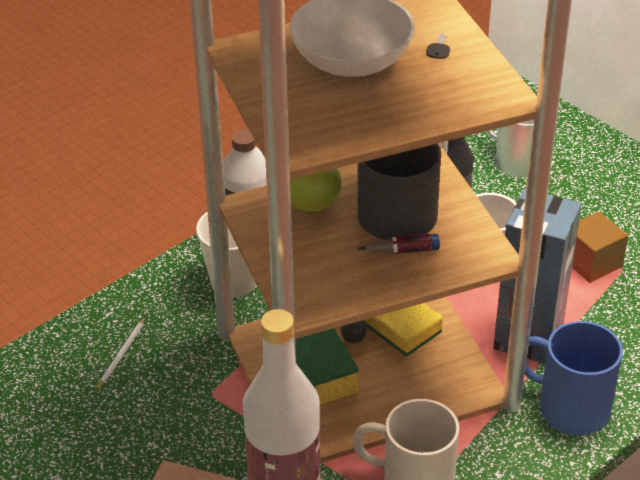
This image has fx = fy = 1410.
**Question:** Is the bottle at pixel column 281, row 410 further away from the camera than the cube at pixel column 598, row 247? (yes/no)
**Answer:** No.

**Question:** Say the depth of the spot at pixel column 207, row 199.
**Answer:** About 1.58 m.

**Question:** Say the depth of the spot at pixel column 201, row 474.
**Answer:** About 1.54 m.

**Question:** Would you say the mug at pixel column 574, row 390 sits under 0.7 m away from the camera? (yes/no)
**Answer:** No.

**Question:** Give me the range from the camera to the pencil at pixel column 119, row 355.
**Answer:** About 1.70 m.

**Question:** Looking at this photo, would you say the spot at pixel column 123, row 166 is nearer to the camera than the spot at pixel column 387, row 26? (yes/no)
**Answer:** No.

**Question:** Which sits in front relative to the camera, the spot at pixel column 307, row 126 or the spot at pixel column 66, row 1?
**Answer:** The spot at pixel column 307, row 126.

